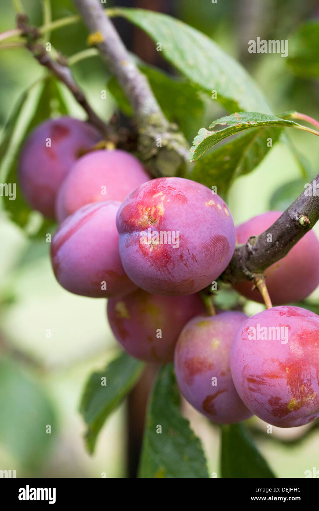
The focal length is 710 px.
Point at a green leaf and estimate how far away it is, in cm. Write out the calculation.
Position in the image: (199, 60)
Endpoints: (116, 8), (270, 111)
Size in pixels = √((270 − 116)² + (111 − 8)²) = 185 px
Actual size ≈ 8.3 cm
Depth = focal length × actual size / size in pixels = 710 × 8.3 / 185 = 31.9 cm
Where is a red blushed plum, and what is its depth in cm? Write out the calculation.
Position in the image: (174, 235)
Endpoints: (144, 183), (204, 286)
Size in pixels = √((204 − 144)² + (286 − 183)²) = 119 px
Actual size ≈ 3.9 cm
Depth = focal length × actual size / size in pixels = 710 × 3.9 / 119 = 23.3 cm
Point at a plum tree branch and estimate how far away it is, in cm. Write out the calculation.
Position in the image: (60, 73)
Endpoints: (17, 17), (114, 140)
Size in pixels = √((114 − 17)² + (140 − 17)²) = 157 px
Actual size ≈ 7.1 cm
Depth = focal length × actual size / size in pixels = 710 × 7.1 / 157 = 32.1 cm
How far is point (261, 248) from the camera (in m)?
0.241
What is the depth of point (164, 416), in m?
0.334
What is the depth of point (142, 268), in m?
0.231
